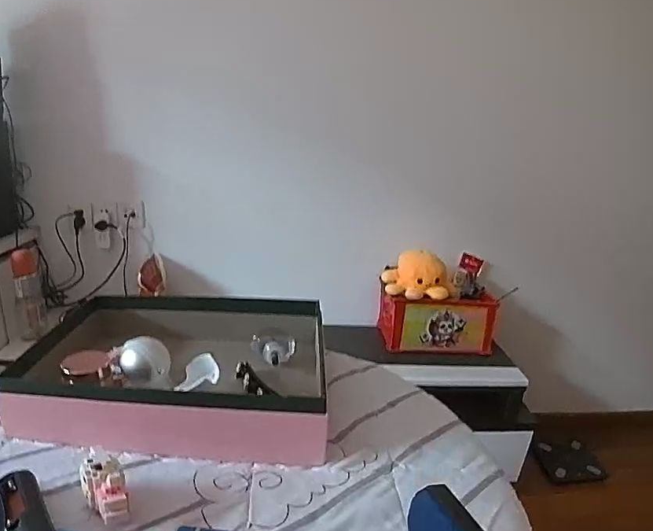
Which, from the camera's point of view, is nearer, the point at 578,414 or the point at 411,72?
the point at 411,72

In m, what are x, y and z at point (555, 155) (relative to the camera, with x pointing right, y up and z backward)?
(0.779, 0.386, -1.473)

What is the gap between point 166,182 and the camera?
1.383m

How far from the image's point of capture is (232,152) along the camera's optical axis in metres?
1.384

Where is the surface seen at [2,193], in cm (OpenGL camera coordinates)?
(-92.9, 25.4, -119.7)

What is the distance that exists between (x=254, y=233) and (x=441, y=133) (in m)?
0.655

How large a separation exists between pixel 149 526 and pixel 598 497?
1.589m

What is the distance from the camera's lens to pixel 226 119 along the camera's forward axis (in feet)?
4.469

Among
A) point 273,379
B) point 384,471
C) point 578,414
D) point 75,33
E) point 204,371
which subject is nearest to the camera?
point 384,471

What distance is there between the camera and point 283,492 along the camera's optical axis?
31.4 cm

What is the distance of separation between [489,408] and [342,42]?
110.5 centimetres

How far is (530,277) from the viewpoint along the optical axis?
1551 mm

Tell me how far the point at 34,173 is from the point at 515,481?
176.9 cm

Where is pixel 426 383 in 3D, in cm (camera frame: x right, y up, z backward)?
(25.8, -28.2, -117.9)

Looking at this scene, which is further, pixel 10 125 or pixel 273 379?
pixel 10 125

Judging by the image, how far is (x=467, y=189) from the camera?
1.473m

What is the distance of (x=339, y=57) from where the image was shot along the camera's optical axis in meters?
1.356

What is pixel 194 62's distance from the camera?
1317 mm

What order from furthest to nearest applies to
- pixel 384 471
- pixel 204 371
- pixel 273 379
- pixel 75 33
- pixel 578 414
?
pixel 578 414 → pixel 75 33 → pixel 273 379 → pixel 204 371 → pixel 384 471

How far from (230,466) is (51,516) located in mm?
140

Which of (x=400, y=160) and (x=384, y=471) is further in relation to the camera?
(x=400, y=160)

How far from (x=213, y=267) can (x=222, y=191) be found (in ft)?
0.767

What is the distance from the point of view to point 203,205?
1408 millimetres
